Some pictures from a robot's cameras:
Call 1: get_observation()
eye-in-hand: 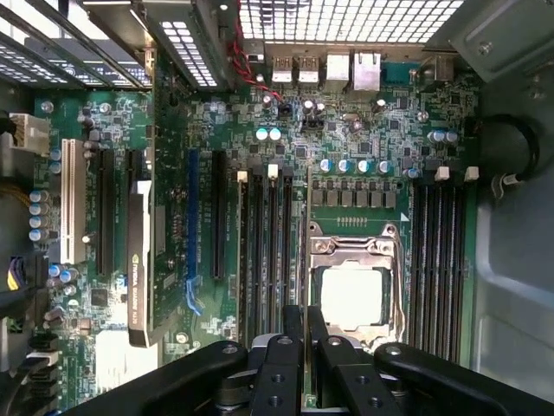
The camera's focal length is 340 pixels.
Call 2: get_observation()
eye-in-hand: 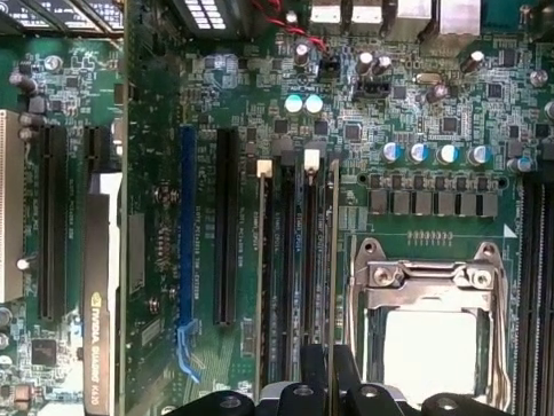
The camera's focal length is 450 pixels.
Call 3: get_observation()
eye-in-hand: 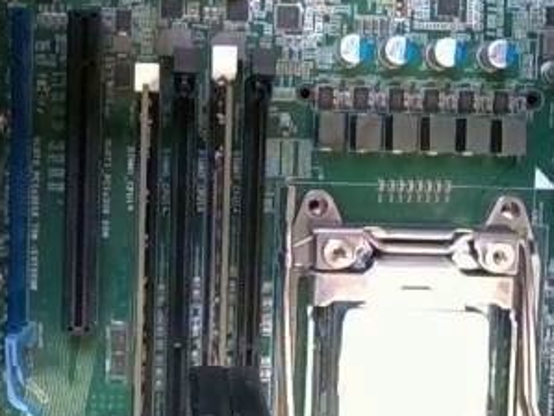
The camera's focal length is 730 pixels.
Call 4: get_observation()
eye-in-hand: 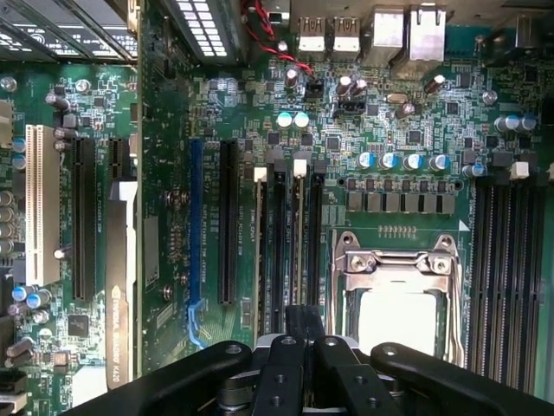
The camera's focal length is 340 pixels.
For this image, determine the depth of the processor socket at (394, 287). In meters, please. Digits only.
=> 0.189
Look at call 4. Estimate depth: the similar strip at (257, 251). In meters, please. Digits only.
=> 0.174
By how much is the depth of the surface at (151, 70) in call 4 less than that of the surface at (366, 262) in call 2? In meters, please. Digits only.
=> 0.080
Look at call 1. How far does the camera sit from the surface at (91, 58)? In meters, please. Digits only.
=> 0.194
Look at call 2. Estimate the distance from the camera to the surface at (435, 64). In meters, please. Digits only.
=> 0.210
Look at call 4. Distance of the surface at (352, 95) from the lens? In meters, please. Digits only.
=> 0.189
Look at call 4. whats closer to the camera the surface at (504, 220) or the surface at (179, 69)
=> surface at (179, 69)
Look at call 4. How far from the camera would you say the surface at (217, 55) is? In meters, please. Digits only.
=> 0.177
